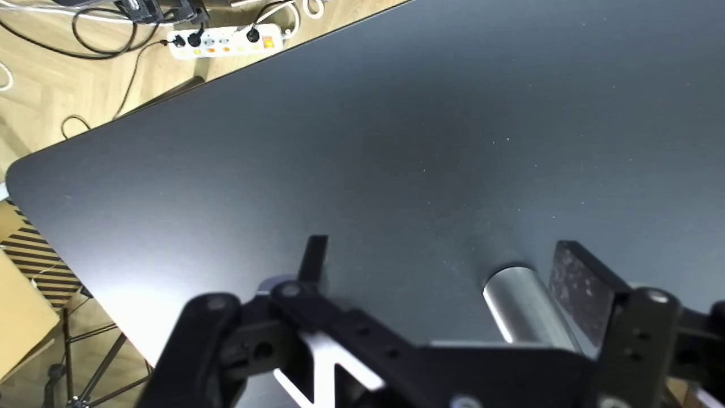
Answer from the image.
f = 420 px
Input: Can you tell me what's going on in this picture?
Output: A black robotic gripper hovers over a dark tabletop with a shiny metal cylinder near its jaws, while cables and a white power strip lie on the floor beyond.
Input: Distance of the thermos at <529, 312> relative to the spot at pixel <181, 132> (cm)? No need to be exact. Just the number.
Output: 54
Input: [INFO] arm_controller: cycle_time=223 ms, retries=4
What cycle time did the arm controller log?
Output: The arm controller logged a cycle time of 223 ms.
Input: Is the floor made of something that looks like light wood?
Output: Yes, it looks like light wood.
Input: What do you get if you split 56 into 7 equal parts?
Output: 8 in each part
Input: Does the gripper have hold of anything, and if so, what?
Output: Nothing clearly; a silvery cylinder is between its jaws.
